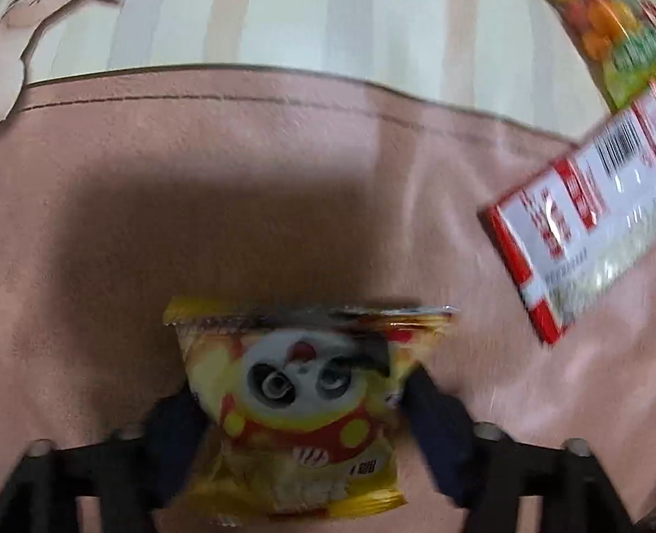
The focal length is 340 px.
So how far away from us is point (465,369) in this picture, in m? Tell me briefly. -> The z-distance from the camera to point (465,369) is 0.113 metres.
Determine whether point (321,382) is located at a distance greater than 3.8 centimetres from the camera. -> Yes.
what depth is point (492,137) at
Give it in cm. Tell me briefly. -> The range from the camera to point (492,137) is 10.4 centimetres.
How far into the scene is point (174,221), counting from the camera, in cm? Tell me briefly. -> Seen from the camera, point (174,221) lies at a depth of 10.0 centimetres.
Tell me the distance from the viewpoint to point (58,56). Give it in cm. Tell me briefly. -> In camera coordinates, point (58,56) has a depth of 8.5 centimetres.
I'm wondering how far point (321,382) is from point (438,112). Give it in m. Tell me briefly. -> The segment joining point (438,112) and point (321,382) has a length of 0.093 metres.
